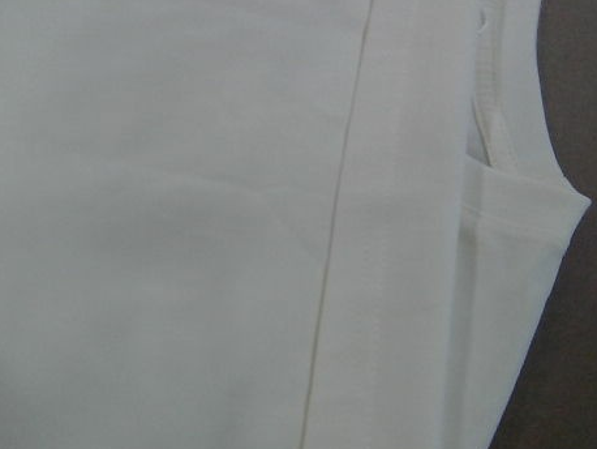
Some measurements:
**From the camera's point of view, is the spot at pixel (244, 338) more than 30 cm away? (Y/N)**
N.

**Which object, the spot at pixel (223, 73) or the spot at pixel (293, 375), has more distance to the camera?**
spot at pixel (223, 73)

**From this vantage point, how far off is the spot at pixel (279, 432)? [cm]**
18.9

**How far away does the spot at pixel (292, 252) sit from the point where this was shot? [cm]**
21.6

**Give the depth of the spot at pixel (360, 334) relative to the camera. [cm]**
20.4

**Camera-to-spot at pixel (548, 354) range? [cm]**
21.1

